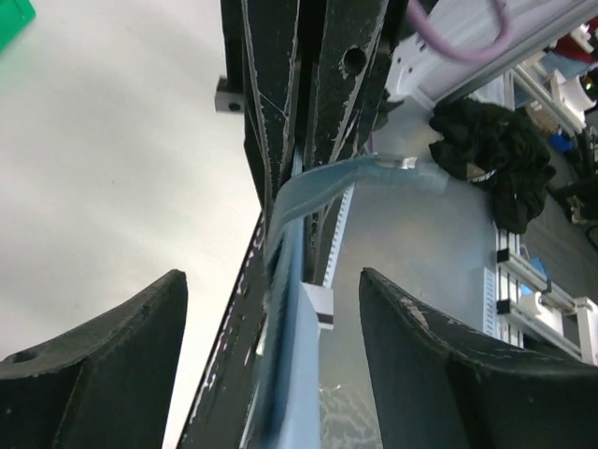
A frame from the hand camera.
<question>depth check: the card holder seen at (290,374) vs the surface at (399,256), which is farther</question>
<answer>The surface at (399,256).</answer>
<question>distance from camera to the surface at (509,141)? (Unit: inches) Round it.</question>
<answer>33 in.</answer>
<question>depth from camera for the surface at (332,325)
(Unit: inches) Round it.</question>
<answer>21 in.</answer>
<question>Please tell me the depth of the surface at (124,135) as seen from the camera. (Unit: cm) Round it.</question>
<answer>45 cm.</answer>
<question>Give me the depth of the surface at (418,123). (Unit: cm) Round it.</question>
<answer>83 cm.</answer>
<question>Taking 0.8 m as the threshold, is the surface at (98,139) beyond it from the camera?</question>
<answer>Nope.</answer>
